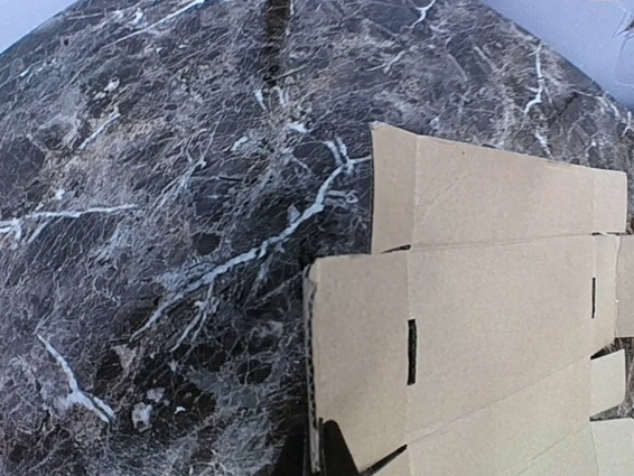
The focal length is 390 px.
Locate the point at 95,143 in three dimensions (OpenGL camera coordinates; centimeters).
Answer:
(-16.6, 7.0, -25.0)

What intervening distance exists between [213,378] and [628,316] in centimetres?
31.4

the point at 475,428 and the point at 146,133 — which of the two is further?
the point at 146,133

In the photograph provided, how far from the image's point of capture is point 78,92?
0.268 meters

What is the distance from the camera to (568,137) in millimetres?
344

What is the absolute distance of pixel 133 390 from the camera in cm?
18.9

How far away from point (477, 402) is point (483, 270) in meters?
0.071

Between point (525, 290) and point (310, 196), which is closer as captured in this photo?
point (525, 290)

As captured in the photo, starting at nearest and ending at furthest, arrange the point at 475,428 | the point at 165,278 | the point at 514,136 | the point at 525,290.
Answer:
the point at 475,428
the point at 525,290
the point at 165,278
the point at 514,136

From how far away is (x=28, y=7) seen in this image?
291mm

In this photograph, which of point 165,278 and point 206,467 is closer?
point 206,467

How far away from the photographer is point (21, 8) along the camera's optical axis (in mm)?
284

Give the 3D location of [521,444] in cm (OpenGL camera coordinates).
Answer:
(12.5, -12.5, -18.8)

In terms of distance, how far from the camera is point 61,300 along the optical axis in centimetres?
20.0

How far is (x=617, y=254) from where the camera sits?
0.240 metres

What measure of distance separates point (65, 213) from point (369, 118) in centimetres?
24.1

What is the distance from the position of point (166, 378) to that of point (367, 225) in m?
0.159

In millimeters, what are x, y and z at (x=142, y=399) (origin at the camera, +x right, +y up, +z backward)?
(-97, -91, -188)

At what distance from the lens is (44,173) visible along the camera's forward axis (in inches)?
9.17

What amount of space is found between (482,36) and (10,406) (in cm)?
57.0

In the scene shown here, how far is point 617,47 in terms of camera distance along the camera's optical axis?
1.352 ft

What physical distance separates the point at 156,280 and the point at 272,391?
9.5 cm

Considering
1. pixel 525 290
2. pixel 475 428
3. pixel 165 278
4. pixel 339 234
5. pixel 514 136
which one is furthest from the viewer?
pixel 514 136
